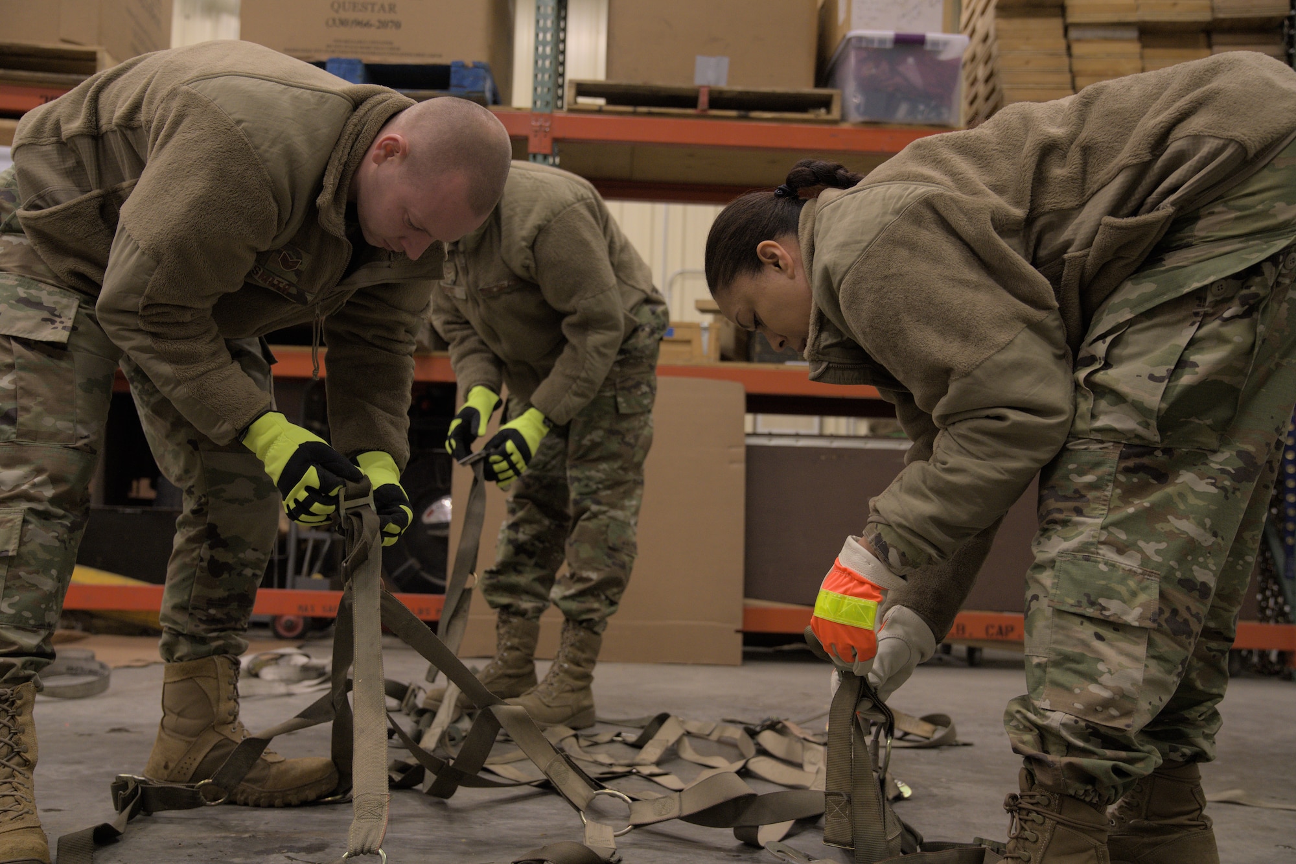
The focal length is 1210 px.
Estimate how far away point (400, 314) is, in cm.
213.1
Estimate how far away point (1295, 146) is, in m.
1.509
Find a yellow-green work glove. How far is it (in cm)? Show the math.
Location: (299, 467)
Edges: (256, 418), (335, 509)
Size in the image = √((335 − 256)² + (509 − 418)²) = 121 px
Real size ≈ 17.9 cm
Distance = focal length × real size ÷ size in the image = 1210 × 17.9 ÷ 121 = 179.0 cm
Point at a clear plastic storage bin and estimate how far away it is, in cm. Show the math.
Location: (899, 77)
Edges: (828, 74), (961, 78)
Size in the image = √((961 − 828)² + (78 − 74)²) = 133 px
Real size ≈ 42.6 cm
Distance = focal length × real size ÷ size in the image = 1210 × 42.6 ÷ 133 = 387.6 cm
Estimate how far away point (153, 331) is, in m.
1.742
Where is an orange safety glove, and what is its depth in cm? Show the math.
Location: (851, 607)
Edges: (842, 671), (856, 537)
Size in the image = √((856 − 842)² + (671 − 537)²) = 135 px
Real size ≈ 18.2 cm
Distance = focal length × real size ÷ size in the image = 1210 × 18.2 ÷ 135 = 163.1 cm
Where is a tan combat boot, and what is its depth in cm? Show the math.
Location: (218, 735)
Edges: (162, 693), (310, 800)
Size in the image = √((310 − 162)² + (800 − 693)²) = 183 px
Real size ≈ 30.5 cm
Distance = focal length × real size ÷ size in the image = 1210 × 30.5 ÷ 183 = 201.7 cm
